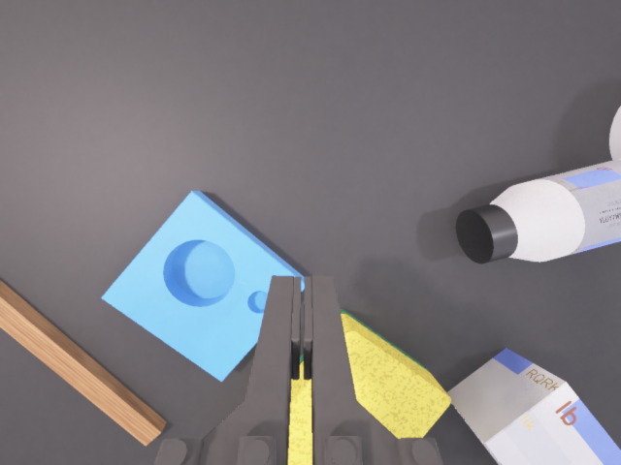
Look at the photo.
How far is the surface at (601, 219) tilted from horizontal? approximately 1°
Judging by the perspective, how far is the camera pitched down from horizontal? approximately 80°
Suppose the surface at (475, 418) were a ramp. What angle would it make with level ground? approximately 77°
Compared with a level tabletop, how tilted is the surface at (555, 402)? approximately 13°
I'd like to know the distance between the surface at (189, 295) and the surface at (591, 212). approximately 8 in
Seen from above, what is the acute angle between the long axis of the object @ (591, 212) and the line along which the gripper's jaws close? approximately 14°
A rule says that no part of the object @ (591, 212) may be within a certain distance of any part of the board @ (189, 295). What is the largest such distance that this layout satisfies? approximately 4 in
